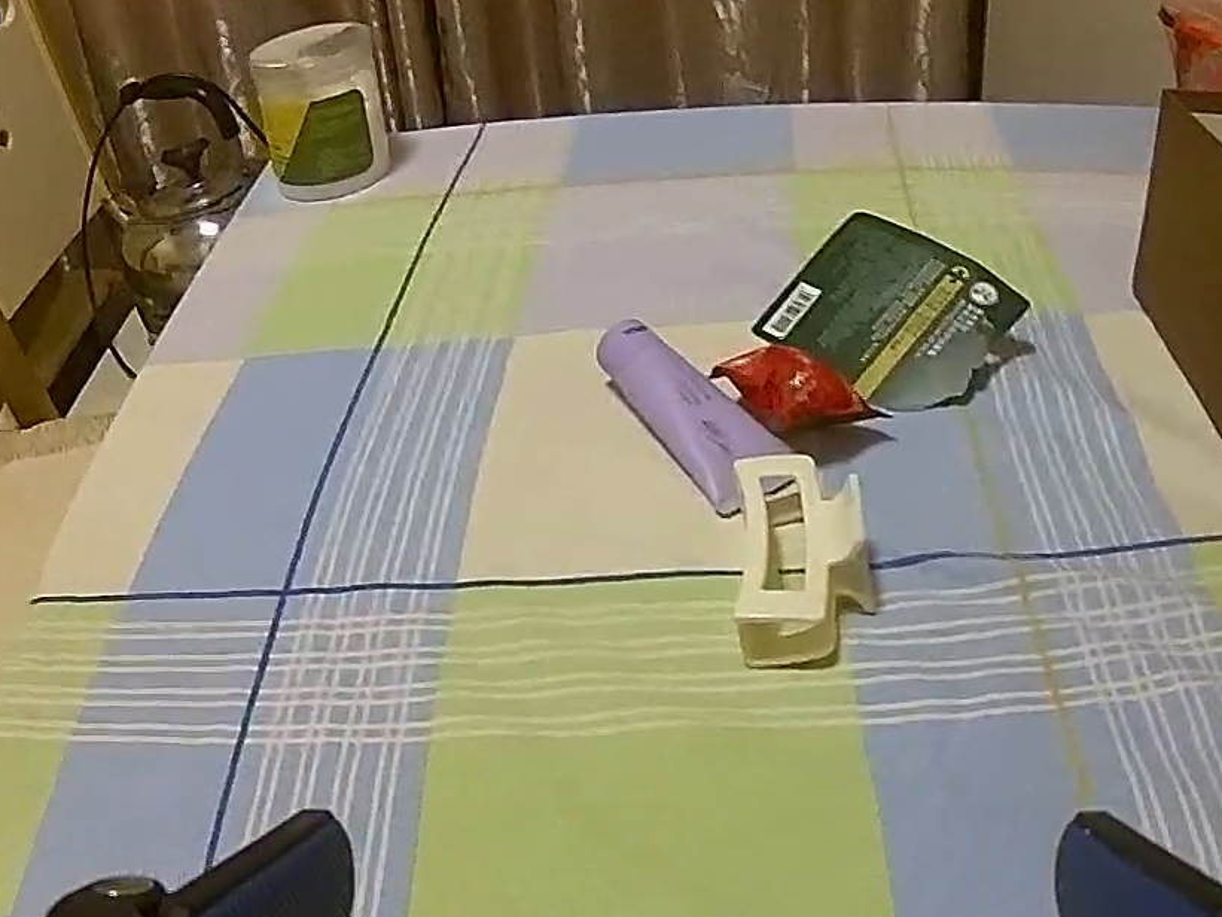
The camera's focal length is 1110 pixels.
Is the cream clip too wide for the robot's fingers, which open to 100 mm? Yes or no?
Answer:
no
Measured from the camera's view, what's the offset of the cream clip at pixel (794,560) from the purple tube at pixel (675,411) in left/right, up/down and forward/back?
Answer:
45 mm to the right / 64 mm down / 81 mm back
